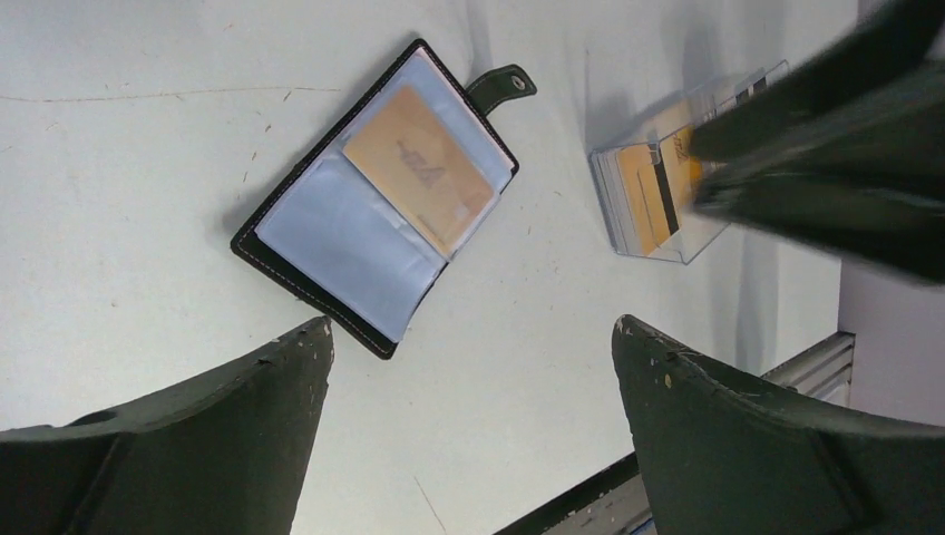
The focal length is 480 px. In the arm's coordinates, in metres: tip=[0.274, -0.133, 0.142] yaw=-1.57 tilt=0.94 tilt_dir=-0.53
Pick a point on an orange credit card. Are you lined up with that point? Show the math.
Orange credit card: pixel (405, 153)
Where the gripper would land if it went straight down: (339, 285)
Gap right in the picture ≈ 0.040 m
Gap up in the picture ≈ 0.071 m
Picture right, in the arm's axes = (cos(yaw), sin(yaw)) = (cos(-1.57), sin(-1.57)) = (0.001, -1.000)
Picture up, in the arm's axes = (-sin(yaw), cos(yaw)) = (1.000, 0.001)
Move = gap right × picture right + gap up × picture up = 0.040 × (0.001, -1.000) + 0.071 × (1.000, 0.001) = (0.071, -0.040) m
Goal = tip + move = (0.274, -0.133) + (0.071, -0.040) = (0.345, -0.173) m
Length of the move = √(0.071² + (-0.040)²) = 0.081 m
Lined up (within 0.02 m)? 0.081 ≥ 0.02, so no
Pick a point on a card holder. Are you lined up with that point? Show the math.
Card holder: pixel (359, 229)
Where the gripper would land if it went straight down: (339, 285)
Gap right in the picture ≈ 0.012 m
Gap up in the picture ≈ 0.030 m
Picture right, in the arm's axes = (cos(yaw), sin(yaw)) = (cos(-1.57), sin(-1.57)) = (0.001, -1.000)
Picture up, in the arm's axes = (-sin(yaw), cos(yaw)) = (1.000, 0.001)
Move = gap right × picture right + gap up × picture up = 0.012 × (0.001, -1.000) + 0.030 × (1.000, 0.001) = (0.030, -0.012) m
Goal = tip + move = (0.274, -0.133) + (0.030, -0.012) = (0.304, -0.145) m
Length of the move = √(0.030² + (-0.012)²) = 0.032 m
Lined up (within 0.02 m)? 0.032 ≥ 0.02, so no
